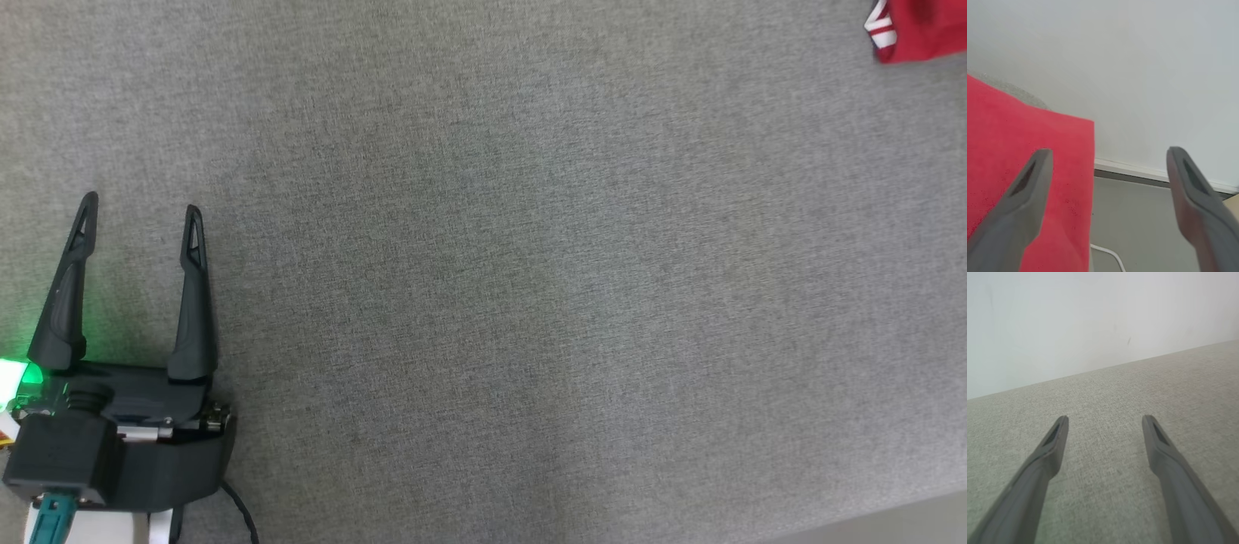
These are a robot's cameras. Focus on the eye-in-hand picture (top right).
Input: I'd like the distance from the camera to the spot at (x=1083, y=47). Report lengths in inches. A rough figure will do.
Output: roughly 15 in
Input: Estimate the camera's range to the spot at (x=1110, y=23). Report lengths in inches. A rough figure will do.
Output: roughly 14 in
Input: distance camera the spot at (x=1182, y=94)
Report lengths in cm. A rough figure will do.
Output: roughly 48 cm
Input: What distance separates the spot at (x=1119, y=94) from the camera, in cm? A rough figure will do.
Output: roughly 46 cm
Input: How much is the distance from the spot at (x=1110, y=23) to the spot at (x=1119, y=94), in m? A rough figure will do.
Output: roughly 0.12 m
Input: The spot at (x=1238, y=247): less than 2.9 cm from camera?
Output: nope
